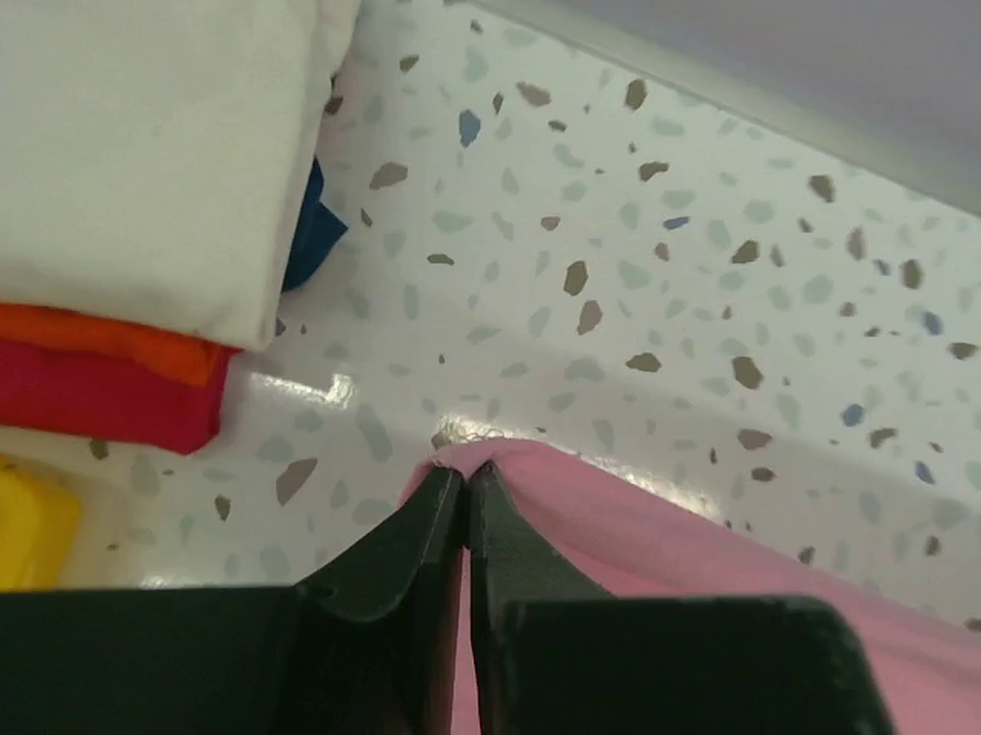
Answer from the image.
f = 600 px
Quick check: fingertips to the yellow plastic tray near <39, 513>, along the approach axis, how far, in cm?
4.3 centimetres
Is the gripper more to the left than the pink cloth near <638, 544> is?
yes
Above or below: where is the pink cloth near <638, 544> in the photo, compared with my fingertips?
below
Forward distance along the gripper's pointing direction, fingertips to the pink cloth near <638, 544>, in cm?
6.0 centimetres
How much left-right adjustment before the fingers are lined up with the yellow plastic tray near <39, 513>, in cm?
18.7 centimetres left
